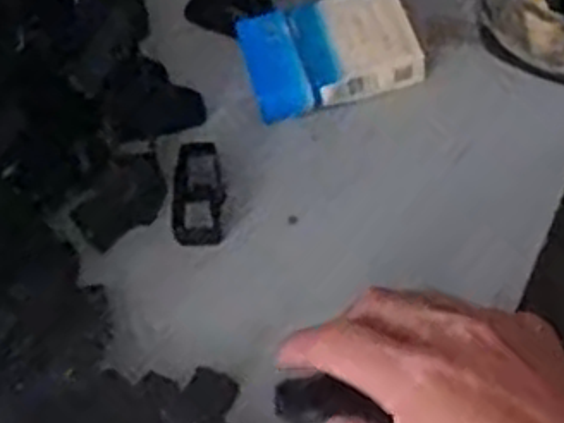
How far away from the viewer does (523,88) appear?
1.772 ft

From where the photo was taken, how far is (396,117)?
0.545 metres

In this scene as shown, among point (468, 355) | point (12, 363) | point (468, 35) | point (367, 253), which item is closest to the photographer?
point (468, 355)

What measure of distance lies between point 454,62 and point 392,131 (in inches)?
2.03

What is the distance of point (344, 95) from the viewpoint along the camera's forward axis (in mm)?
549

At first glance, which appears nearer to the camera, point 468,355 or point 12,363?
point 468,355

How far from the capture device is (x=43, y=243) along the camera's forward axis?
496 millimetres

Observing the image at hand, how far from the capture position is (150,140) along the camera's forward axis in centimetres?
54.5

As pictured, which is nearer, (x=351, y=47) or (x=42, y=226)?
(x=42, y=226)

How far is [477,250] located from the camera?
20.26 inches

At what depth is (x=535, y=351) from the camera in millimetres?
400

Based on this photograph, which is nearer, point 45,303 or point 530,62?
point 45,303

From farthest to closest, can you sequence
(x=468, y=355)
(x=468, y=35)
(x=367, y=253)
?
(x=468, y=35) → (x=367, y=253) → (x=468, y=355)

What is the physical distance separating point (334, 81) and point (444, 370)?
21.9 centimetres

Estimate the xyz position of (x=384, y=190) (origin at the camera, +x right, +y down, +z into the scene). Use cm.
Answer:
(5.2, -1.1, 53.1)

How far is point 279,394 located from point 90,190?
0.479 feet

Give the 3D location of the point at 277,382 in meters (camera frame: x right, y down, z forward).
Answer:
(-0.002, 0.073, 0.446)

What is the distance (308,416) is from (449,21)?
0.253 metres

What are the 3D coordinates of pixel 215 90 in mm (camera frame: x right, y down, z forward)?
(-36, -65, 575)

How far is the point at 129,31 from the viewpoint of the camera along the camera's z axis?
0.586m

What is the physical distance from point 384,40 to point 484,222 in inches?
4.43

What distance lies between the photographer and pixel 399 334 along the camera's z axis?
1.298 ft

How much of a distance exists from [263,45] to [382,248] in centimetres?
13.2
